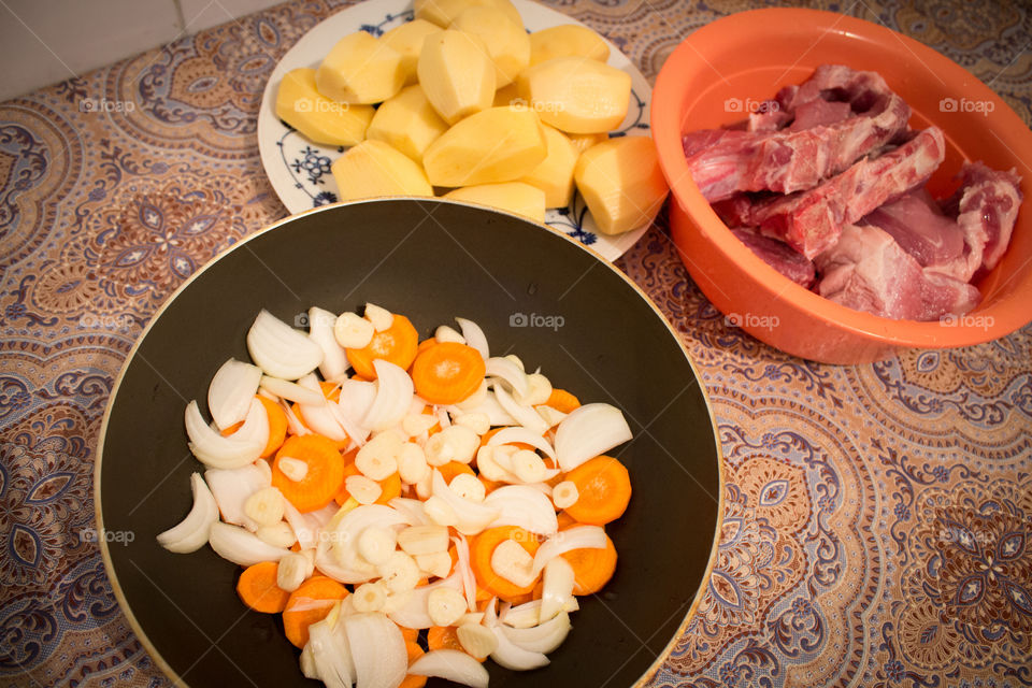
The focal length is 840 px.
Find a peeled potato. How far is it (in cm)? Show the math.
Location: (487, 148)
Endpoints: (425, 167), (543, 131)
Size in the image = sqrt((543 - 425)^2 + (167 - 131)^2) = 123 px
Actual size ≈ 7.2 cm
Distance = focal length * actual size / size in the image = 840 * 7.2 / 123 = 49.2 cm
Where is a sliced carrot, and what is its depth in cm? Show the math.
Location: (315, 474)
Endpoints: (309, 511), (311, 434)
Size in the image = sqrt((311 - 309)^2 + (511 - 434)^2) = 77 px
Actual size ≈ 3.8 cm
Distance = focal length * actual size / size in the image = 840 * 3.8 / 77 = 41.5 cm
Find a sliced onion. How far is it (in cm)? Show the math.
Location: (242, 545)
Endpoints: (209, 534), (282, 558)
Size in the image = sqrt((282 - 209)^2 + (558 - 534)^2) = 77 px
Actual size ≈ 3.6 cm
Distance = focal length * actual size / size in the image = 840 * 3.6 / 77 = 39.3 cm
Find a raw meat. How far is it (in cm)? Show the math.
Location: (850, 194)
Endpoints: (769, 234), (943, 144)
Size in the image = sqrt((943 - 769)^2 + (234 - 144)^2) = 196 px
Actual size ≈ 11.5 cm
Distance = focal length * actual size / size in the image = 840 * 11.5 / 196 = 49.3 cm
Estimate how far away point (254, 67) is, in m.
0.596
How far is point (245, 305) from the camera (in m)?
0.436
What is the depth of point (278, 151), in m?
0.517
